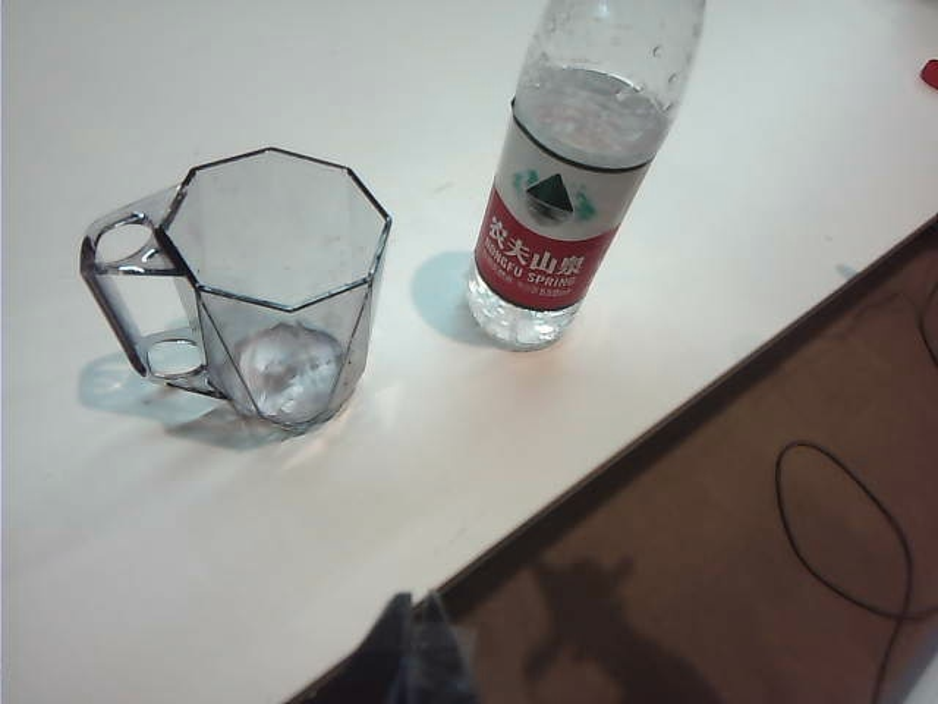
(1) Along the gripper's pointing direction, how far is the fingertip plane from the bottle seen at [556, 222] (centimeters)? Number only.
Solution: 20.0
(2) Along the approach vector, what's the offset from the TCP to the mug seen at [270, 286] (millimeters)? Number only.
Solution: 212
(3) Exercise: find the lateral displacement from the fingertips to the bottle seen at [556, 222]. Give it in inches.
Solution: 1.5 right
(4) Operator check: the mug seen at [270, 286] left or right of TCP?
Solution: left
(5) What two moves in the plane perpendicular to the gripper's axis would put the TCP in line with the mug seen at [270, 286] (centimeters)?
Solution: 8.8 left, 4.0 down
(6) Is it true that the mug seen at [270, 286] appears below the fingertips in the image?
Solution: no
